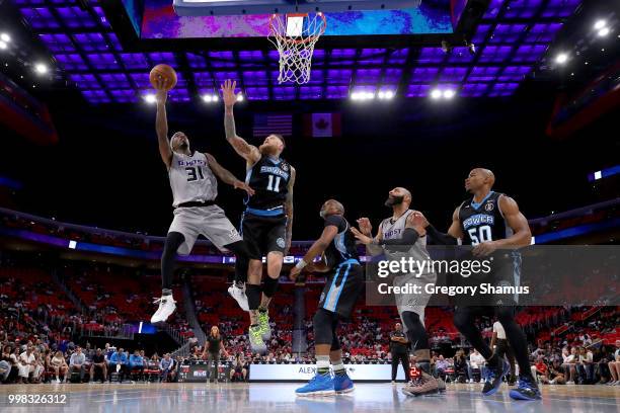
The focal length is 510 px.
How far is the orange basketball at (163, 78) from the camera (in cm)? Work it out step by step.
Endpoints: (149, 77), (177, 77)
Physical size ≈ 29.6 cm
Size in pixels = 177 - 149 = 28 px
Depth = focal length × physical size / size in pixels = 510 × 29.6 / 28 = 539.1 cm
